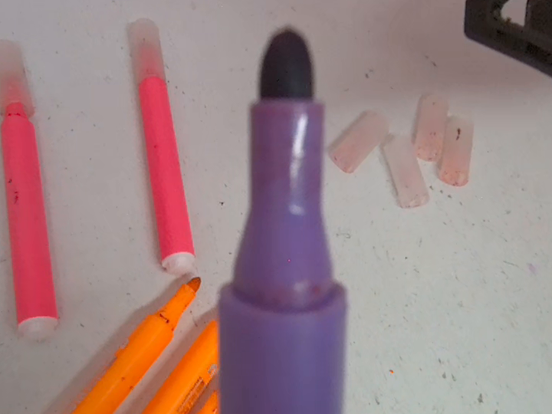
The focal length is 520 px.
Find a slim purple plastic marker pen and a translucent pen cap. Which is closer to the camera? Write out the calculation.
Slim purple plastic marker pen: at (268, 303), depth ≈ 5.3 cm
Translucent pen cap: at (146, 47), depth ≈ 27.7 cm
Depths: 5.3 < 27.7
Answer: slim purple plastic marker pen
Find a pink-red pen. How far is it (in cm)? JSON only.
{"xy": [2, 54], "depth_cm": 26.7}
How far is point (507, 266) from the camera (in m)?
0.284
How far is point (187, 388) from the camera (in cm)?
21.3
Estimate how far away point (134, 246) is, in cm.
24.4
